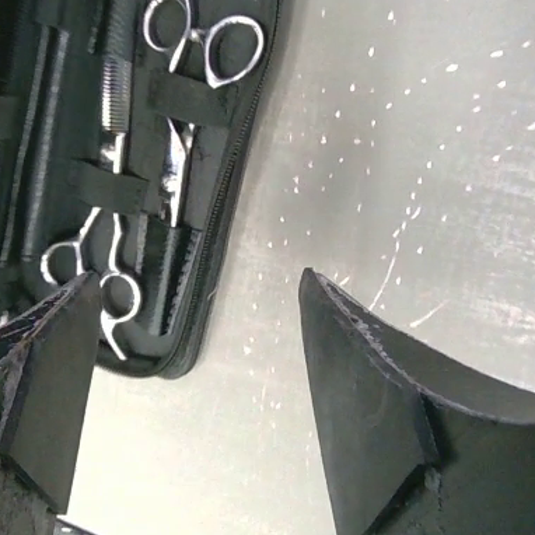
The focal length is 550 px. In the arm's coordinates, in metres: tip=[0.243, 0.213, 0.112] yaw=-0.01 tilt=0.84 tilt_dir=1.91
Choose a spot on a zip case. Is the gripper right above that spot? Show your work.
Zip case: pixel (79, 23)
Where the gripper would land: (283, 235)
Offset right in the image ~ -0.096 m
Offset up in the image ~ 0.095 m
Image right, in the arm's axes = (cos(yaw), sin(yaw)) = (cos(-0.01), sin(-0.01)) = (1.000, -0.010)
Image up, in the arm's axes = (-sin(yaw), cos(yaw)) = (0.010, 1.000)
Move = offset right * image right + offset up * image up = -0.096 * (1.000, -0.010) + 0.095 * (0.010, 1.000) = (-0.095, 0.096) m
Target = tip + move = (0.243, 0.213) + (-0.095, 0.096) = (0.148, 0.309) m
Distance to move = sqrt((-0.095)**2 + 0.096**2) = 0.135 m
Lined up (within 0.02 m)? 0.135 >= 0.02, so no
